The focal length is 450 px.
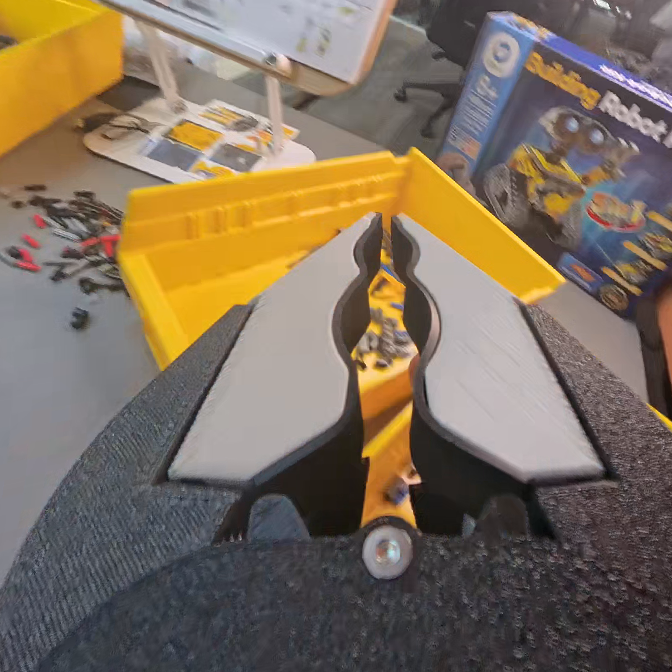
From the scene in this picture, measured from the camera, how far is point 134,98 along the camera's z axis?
0.585 metres

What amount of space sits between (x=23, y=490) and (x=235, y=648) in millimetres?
312

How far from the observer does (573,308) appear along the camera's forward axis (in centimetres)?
49.3

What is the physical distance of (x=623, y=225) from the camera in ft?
1.429

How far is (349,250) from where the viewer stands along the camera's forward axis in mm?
112

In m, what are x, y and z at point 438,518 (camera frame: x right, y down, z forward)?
(0.075, 0.119, 0.326)

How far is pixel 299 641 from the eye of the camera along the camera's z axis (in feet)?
0.169

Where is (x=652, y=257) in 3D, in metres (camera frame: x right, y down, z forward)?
(0.341, -0.086, 0.429)

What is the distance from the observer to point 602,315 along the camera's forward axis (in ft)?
1.618

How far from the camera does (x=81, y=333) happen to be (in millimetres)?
375

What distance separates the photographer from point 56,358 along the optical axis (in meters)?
0.360

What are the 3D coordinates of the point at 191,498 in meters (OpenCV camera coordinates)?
(-0.018, 0.020, 0.068)

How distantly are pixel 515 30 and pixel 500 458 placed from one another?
1.726 feet

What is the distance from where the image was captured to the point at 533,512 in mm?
62
